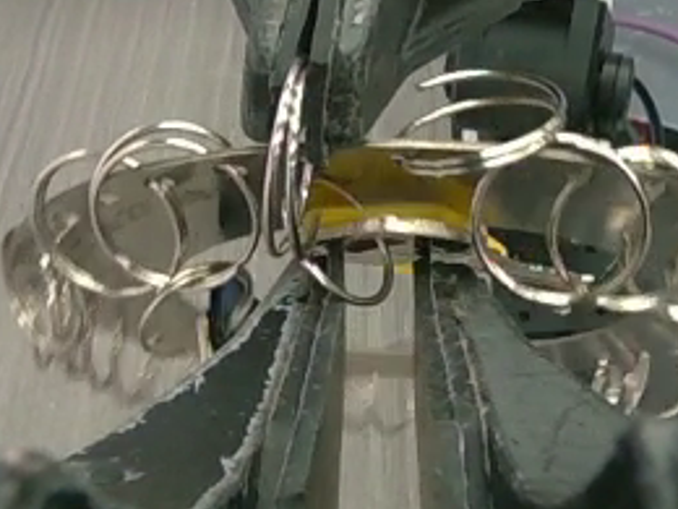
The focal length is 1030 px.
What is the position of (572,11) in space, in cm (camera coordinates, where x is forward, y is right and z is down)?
(45.8, 10.7, -11.1)

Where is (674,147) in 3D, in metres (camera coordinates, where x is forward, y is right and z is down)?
(0.590, 0.198, -0.063)

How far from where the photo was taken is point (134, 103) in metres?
0.687

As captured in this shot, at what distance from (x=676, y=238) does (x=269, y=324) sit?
71 millimetres

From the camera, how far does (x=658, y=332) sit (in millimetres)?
153

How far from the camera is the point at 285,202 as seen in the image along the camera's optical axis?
0.129 meters

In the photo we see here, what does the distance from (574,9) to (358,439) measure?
0.762ft

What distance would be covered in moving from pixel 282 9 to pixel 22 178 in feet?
1.892

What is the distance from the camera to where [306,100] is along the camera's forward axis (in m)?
0.117

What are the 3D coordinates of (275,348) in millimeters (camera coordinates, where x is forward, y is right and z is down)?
(104, -6, 9)

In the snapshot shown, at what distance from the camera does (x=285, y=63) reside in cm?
11.7

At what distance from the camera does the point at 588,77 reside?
1.483ft

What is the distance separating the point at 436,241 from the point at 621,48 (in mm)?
550

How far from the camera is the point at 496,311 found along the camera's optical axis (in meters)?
0.115

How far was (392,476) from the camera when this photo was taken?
1.644 feet

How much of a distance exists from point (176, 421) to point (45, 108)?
648 millimetres

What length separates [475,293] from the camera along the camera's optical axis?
12.2cm
